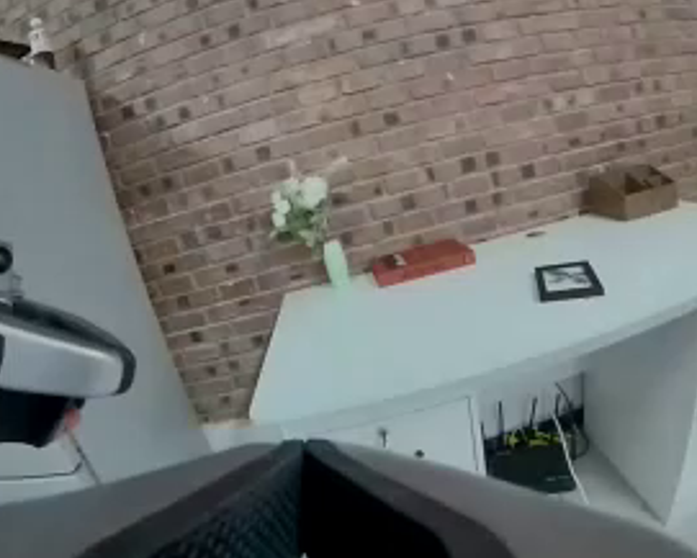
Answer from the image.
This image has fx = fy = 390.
Please report the distance between the lens and the point at column 410, row 78. I need it in millimetres.
Answer: 988
Relative to the camera, is the point at column 546, row 412 nearer than the point at column 374, row 266? Return a boolean.
Answer: false
What distance is the point at column 140, row 178 from the camera at, in millimetres?
Answer: 1010
Say how far the point at column 546, row 412 is from the point at column 140, row 178. I need it in millimetres.
Answer: 1468
